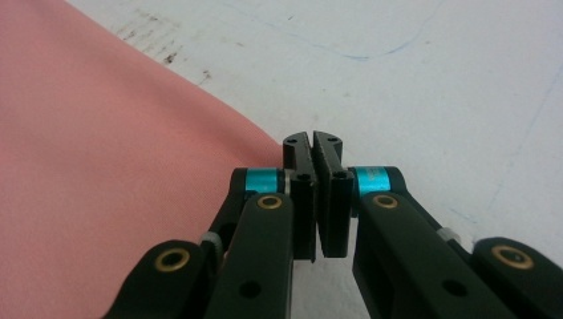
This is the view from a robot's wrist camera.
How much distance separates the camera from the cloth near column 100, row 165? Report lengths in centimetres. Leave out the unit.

12.5

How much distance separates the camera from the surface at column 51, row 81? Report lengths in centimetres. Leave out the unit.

17.4

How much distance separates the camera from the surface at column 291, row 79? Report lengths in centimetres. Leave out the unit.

16.6

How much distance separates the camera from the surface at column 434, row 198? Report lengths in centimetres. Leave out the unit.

12.2

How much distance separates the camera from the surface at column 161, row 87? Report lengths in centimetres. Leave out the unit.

15.1

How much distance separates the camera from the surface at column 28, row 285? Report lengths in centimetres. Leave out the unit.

10.2

